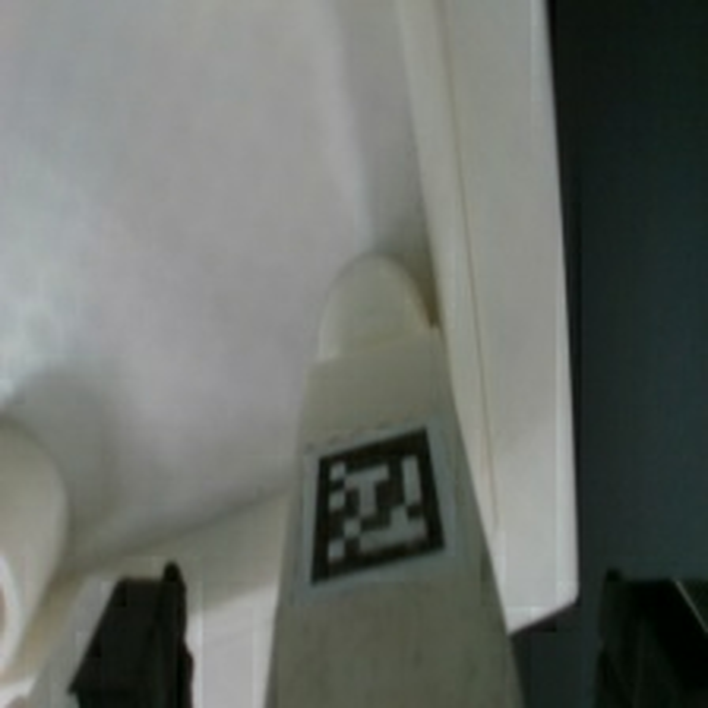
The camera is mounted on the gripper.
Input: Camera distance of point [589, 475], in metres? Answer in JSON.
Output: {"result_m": 0.162}
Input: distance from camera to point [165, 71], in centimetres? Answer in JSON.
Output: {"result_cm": 12.8}
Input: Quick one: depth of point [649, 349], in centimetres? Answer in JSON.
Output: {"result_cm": 15.3}
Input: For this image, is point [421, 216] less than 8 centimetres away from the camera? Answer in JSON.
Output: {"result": false}
